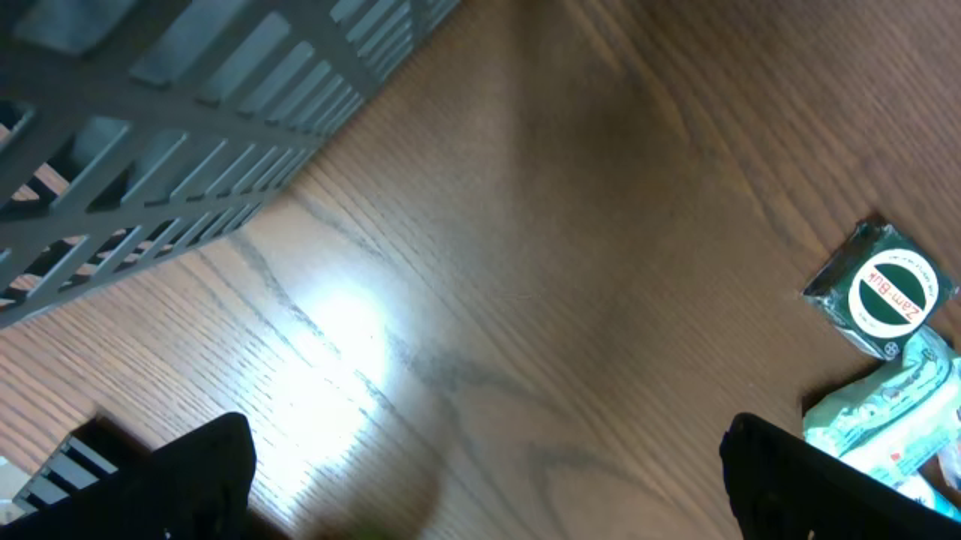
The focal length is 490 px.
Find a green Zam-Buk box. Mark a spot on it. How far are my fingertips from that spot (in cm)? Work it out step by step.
Where the fingertips would meet: pixel (479, 443), depth ≈ 9.5 cm
Green Zam-Buk box: pixel (879, 287), depth ≈ 29.7 cm
Ahead = object depth − fingertip depth = 29.7 − 9.5 = 20.2 cm
Right of the fingertips ≈ 24.4 cm
Down from the fingertips ≈ -2.4 cm
Distance = √(ahead² + right² + down²) = √(20.2² + 24.4² + (-2.4)²) = 31.8 cm
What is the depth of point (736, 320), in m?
0.323
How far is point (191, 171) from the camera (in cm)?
13.9
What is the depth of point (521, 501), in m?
0.335
